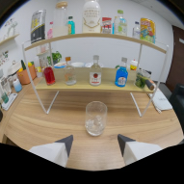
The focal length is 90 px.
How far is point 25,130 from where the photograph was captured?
27.8 cm

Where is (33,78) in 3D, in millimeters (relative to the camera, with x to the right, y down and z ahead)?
(-587, -142, 683)

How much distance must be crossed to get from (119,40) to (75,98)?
185.8 centimetres

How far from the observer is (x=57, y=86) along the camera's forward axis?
0.942ft

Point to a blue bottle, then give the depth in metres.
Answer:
(121, 76), 0.255 metres

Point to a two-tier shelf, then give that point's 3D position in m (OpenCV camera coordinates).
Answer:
(93, 88), at (0.006, -0.013, 0.273)

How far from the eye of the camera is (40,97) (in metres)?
0.47

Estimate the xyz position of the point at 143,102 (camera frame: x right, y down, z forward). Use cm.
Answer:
(31.5, 6.1, 43.8)

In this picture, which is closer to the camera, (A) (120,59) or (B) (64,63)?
(B) (64,63)

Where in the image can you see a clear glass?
(95, 117)

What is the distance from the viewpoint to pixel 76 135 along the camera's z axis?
29.6cm

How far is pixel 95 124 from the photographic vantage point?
22.9 centimetres

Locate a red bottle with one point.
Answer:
(48, 75)

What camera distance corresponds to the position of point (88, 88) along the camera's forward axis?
0.895 feet

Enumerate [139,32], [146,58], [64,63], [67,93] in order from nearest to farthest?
1. [139,32]
2. [67,93]
3. [64,63]
4. [146,58]

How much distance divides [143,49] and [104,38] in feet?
3.50

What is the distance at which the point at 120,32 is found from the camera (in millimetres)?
176

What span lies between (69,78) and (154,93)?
31.8cm

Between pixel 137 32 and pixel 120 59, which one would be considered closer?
pixel 137 32

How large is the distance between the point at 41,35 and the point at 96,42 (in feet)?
5.99

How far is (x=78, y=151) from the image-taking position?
0.789ft

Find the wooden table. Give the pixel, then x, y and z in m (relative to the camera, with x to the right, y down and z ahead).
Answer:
(43,124), at (-0.225, 0.149, 0.323)
